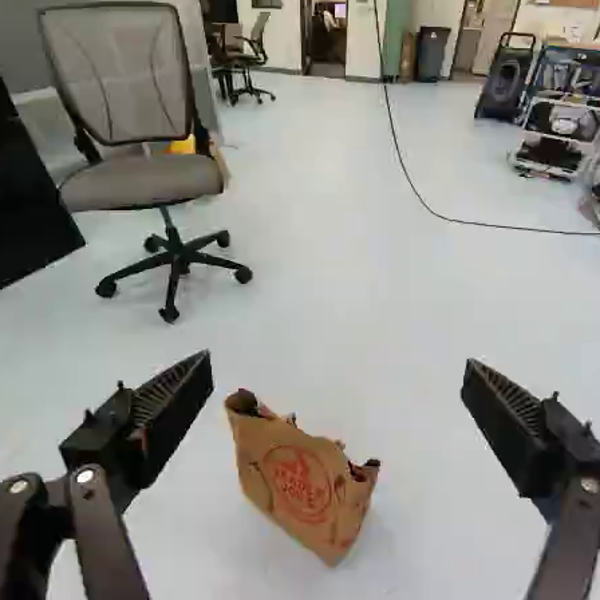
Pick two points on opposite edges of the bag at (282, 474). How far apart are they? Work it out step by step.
Actual span ≈ 32.3 cm
Opposite edges: (235, 449), (363, 519)
Span in pixels = √((363 − 235)² + (519 − 449)²) = 146 px
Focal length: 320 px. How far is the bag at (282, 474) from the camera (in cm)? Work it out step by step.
Depth = focal length × actual span ÷ span in pixels = 320 × 32.3 ÷ 146 = 70.8 cm
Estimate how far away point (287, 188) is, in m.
2.47
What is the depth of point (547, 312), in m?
1.51
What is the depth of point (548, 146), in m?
2.89
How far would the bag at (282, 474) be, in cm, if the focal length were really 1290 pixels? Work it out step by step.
Depth = focal length × actual span ÷ span in pixels = 1290 × 32.3 ÷ 146 = 285.4 cm
